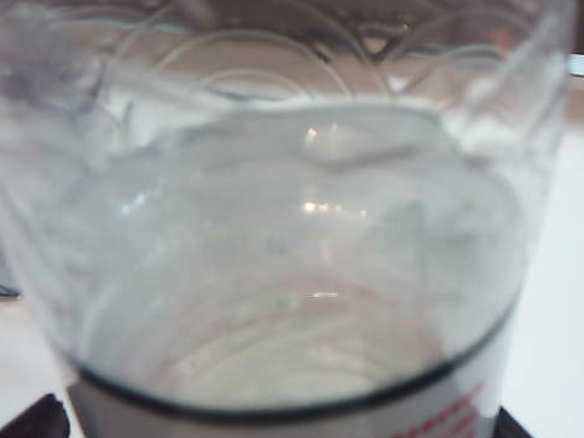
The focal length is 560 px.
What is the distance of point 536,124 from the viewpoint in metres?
0.377

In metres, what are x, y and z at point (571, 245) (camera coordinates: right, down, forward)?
(0.139, 0.013, 0.272)

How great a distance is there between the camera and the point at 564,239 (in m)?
0.276

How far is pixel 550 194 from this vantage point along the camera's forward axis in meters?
0.311

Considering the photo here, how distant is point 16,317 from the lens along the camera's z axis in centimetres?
25.2

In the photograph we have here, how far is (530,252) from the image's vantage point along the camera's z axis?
0.884ft

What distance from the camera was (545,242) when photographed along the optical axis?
27.5 cm

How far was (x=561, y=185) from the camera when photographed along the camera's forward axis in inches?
12.52

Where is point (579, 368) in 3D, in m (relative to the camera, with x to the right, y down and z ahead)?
(0.110, 0.057, 0.210)

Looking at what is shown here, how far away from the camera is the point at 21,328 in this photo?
246 mm

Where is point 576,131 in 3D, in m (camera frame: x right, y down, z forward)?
(0.196, -0.060, 0.375)

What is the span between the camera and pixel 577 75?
46.1 cm
